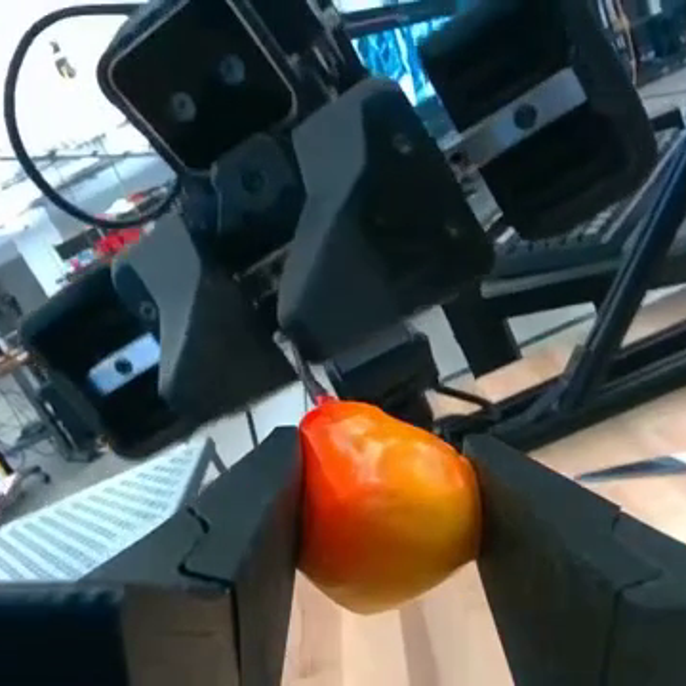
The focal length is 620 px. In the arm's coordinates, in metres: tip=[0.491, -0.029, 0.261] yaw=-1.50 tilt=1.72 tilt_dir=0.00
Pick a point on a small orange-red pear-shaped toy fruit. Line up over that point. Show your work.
Small orange-red pear-shaped toy fruit: at (391, 517)
Spot straight below the gripper: (384, 456)
Gap right in the image ≈ -0.001 m
Gap up in the image ≈ -0.022 m
Image right, in the arm's axes = (cos(yaw), sin(yaw)) = (cos(-1.50), sin(-1.50)) = (0.071, -0.997)
Image up, in the arm's axes = (-sin(yaw), cos(yaw)) = (0.997, 0.071)
Move = gap right × image right + gap up × image up = -0.001 × (0.071, -0.997) + (-0.022) × (0.997, 0.071) = (-0.022, -0.001) m
New position = tip + move = (0.491, -0.029) + (-0.022, -0.001) = (0.469, -0.030) m
Length of the move = √((-0.022)² + (-0.001)²) = 0.022 m
Lined up before the move (within 0.02 m)? 0.022 ≥ 0.02, so no
